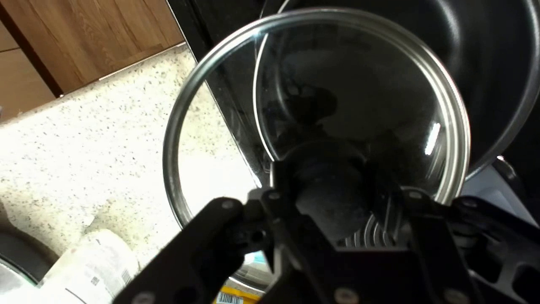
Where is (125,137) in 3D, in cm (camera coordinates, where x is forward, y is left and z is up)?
(39.3, 18.5, 2.0)

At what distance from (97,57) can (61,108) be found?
95.3 cm

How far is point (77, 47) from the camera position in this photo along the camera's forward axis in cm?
116.8

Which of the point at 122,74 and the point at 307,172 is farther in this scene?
the point at 122,74

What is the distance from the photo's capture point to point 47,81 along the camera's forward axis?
1183 millimetres

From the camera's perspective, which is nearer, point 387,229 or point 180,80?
point 387,229

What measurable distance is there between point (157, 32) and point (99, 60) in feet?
0.86

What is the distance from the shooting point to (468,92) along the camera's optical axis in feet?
0.90

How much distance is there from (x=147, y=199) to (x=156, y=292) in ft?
1.27

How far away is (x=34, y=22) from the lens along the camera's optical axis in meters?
1.13

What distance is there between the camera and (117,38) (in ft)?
3.77

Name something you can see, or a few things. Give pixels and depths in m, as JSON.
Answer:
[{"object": "knob", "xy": [333, 207], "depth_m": 0.159}]

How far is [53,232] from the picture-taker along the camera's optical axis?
46.8 cm

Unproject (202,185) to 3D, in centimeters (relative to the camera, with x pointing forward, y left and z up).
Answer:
(42.3, 9.4, -4.5)

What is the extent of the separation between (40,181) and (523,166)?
1.992 ft

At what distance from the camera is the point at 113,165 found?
1.354 feet

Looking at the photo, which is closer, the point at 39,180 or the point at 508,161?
the point at 508,161

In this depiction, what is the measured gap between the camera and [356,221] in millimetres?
160
